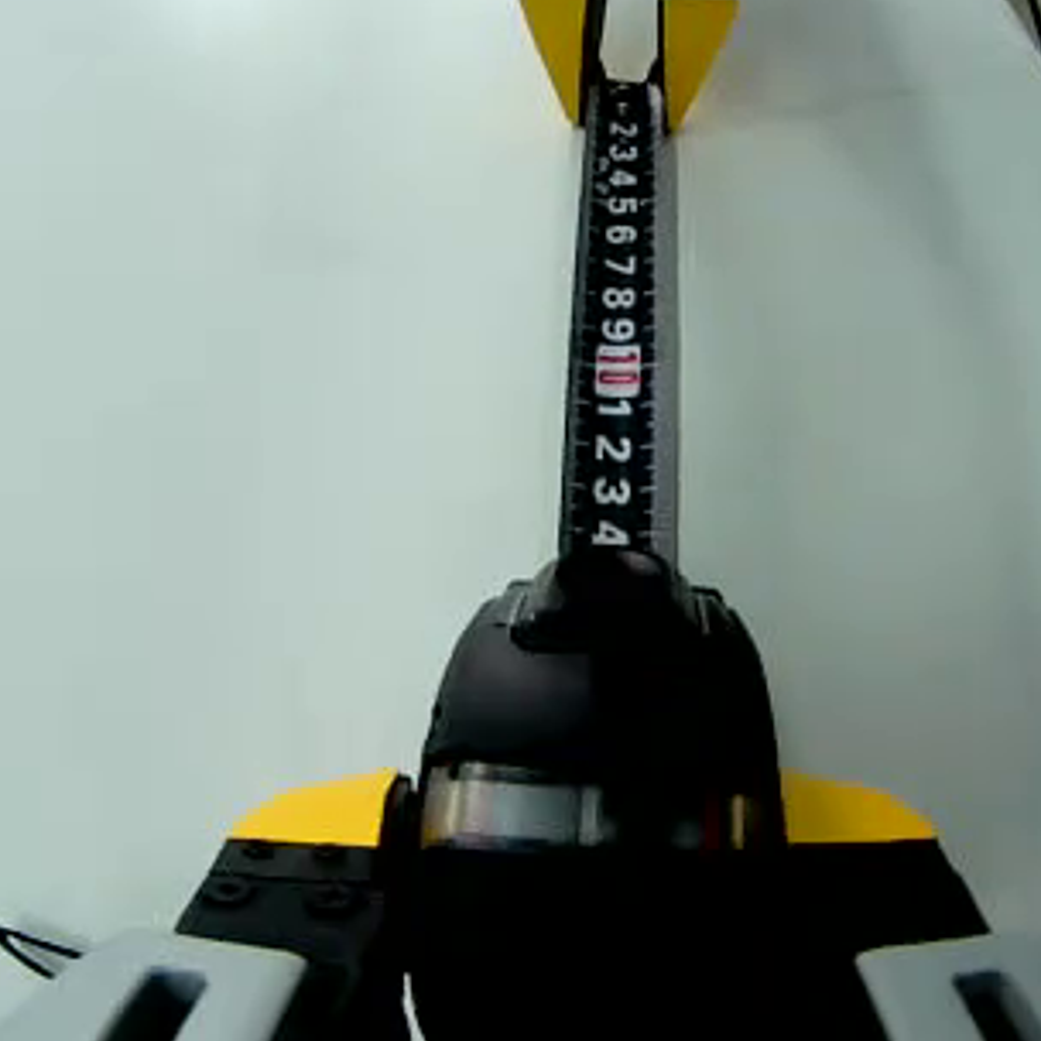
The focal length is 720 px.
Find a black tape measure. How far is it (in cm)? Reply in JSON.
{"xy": [618, 491], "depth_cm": 16.1}
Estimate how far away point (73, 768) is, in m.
0.135
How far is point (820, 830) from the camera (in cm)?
8.6
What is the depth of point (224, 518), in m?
0.162
